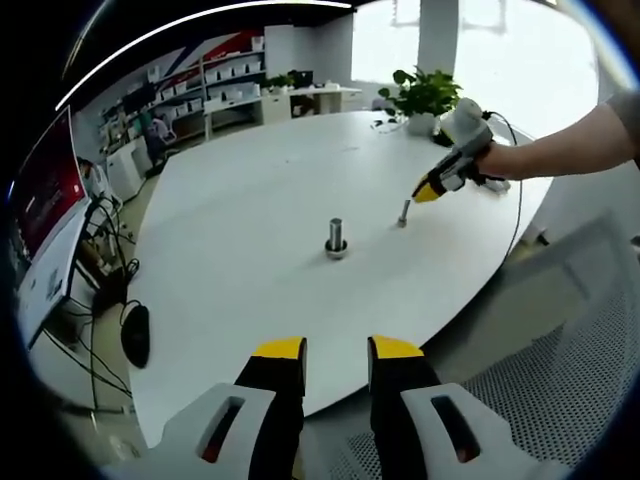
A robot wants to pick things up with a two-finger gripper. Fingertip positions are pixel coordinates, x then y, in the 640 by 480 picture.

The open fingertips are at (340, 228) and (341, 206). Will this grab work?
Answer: No

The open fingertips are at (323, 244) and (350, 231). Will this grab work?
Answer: Yes

